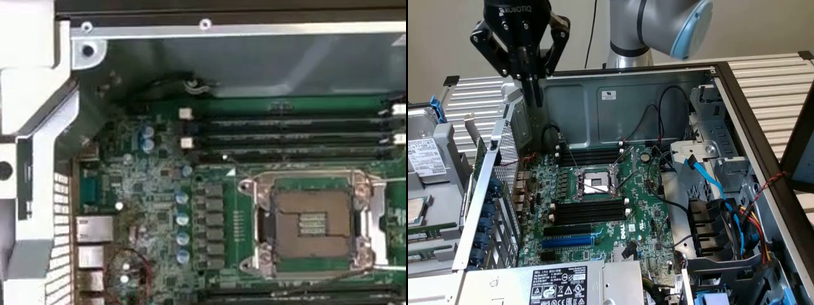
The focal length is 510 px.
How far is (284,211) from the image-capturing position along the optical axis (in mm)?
355

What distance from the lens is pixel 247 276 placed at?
0.35 m

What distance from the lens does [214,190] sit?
1.151 ft

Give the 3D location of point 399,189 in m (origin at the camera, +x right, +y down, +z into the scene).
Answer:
(0.139, 0.027, 0.363)

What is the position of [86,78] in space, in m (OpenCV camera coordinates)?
(-0.055, -0.034, 0.241)

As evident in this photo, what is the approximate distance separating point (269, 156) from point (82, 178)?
0.13m

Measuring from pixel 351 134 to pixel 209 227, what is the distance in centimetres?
12.0

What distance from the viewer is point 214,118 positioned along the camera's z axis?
36.0 centimetres

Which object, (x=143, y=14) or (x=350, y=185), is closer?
(x=143, y=14)

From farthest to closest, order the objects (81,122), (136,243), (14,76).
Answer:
(136,243) → (81,122) → (14,76)

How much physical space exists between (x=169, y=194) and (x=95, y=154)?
60 millimetres

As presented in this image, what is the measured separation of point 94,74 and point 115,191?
118mm

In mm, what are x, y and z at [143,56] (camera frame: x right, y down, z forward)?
(-32, -50, 273)

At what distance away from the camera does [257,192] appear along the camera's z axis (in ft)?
1.16

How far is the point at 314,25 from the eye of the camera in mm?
217

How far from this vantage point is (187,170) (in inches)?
13.83

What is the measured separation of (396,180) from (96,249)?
0.21 m

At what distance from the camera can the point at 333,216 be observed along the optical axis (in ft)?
1.17

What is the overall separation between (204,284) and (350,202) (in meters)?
0.12

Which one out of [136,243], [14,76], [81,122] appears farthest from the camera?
[136,243]

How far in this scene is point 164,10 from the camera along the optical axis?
217 mm

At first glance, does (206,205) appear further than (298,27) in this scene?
Yes
